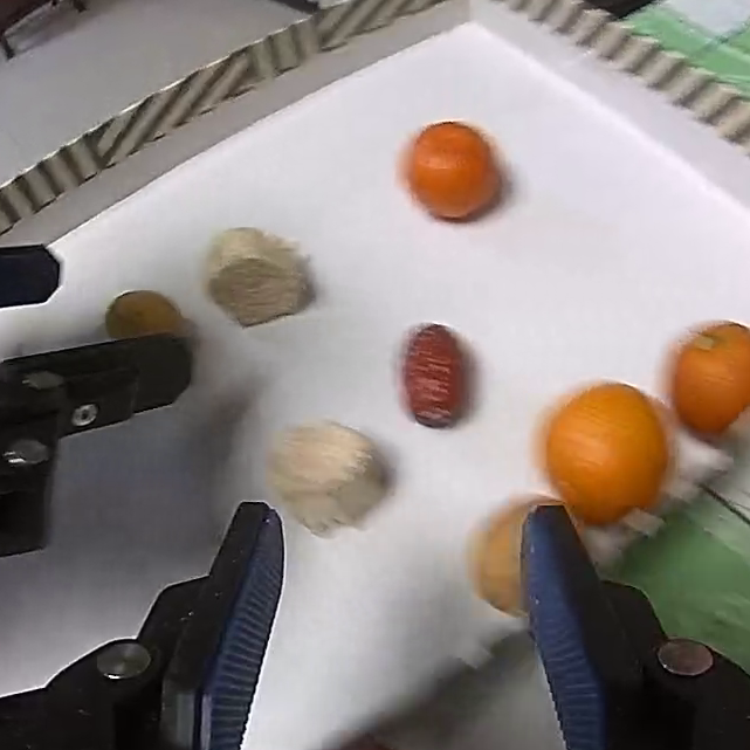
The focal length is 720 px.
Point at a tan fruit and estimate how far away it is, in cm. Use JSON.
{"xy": [502, 563], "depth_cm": 15.1}
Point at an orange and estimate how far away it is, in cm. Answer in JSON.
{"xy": [607, 452], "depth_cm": 15.5}
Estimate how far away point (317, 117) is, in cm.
28.3
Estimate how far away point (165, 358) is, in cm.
16.6
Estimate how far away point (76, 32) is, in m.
2.470
